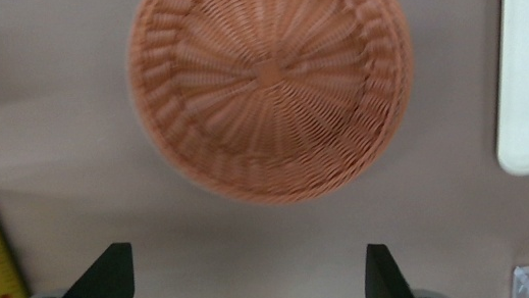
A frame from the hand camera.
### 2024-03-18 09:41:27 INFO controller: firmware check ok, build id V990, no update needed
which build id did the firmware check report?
the build id was V990.

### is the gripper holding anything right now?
no, the black fingers look empty and aren't touching anything visible.

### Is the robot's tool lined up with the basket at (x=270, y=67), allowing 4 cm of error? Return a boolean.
False

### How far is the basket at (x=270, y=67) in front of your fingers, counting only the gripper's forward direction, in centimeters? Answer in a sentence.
That'd be 30.0 cm.

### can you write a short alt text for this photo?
a wrist camera view of a round woven basket on a plain greyish surface, with two black gripper fingers at the bottom edge.

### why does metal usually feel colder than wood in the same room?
metal conducts heat away from your skin faster than wood does, so it feels colder.

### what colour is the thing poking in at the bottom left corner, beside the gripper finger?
it's yellow.

